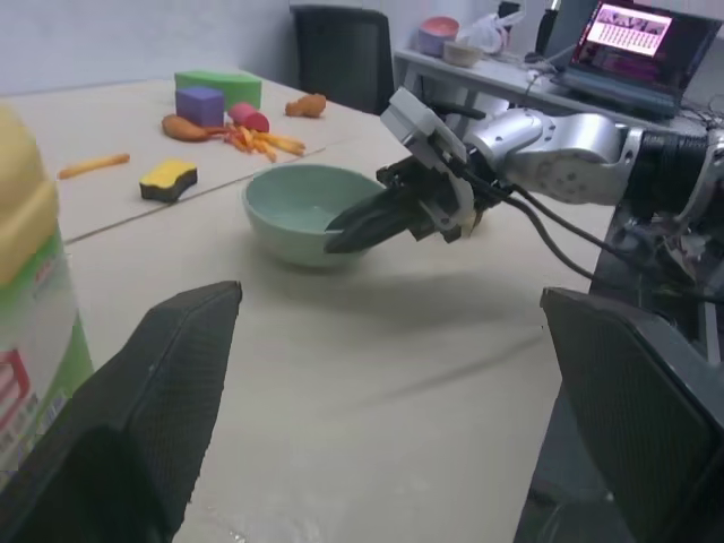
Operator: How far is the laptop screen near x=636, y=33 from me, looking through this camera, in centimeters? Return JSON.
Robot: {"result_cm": 117.8}
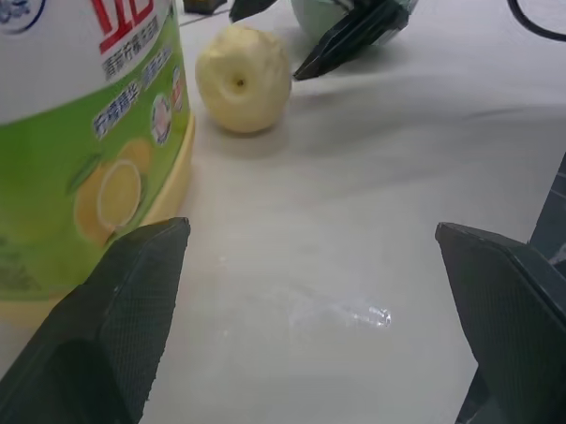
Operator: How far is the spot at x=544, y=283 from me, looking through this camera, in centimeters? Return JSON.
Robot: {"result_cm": 6.4}
